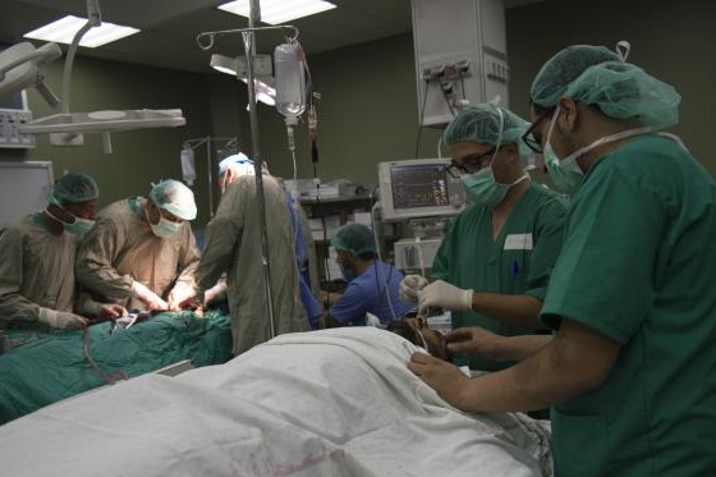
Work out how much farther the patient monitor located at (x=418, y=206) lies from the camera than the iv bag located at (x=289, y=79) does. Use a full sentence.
The patient monitor located at (x=418, y=206) sits deeper in the scene than the iv bag located at (x=289, y=79), by 0.99 m.
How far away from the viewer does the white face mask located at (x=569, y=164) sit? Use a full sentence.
Seen from the camera, the white face mask located at (x=569, y=164) lies at a depth of 1.69 m.
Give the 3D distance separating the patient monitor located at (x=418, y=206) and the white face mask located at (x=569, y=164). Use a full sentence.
The patient monitor located at (x=418, y=206) and the white face mask located at (x=569, y=164) are 1.97 m apart.
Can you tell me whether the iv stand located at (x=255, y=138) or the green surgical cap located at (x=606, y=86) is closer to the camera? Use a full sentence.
Between the iv stand located at (x=255, y=138) and the green surgical cap located at (x=606, y=86), the one more in the foreground is the green surgical cap.
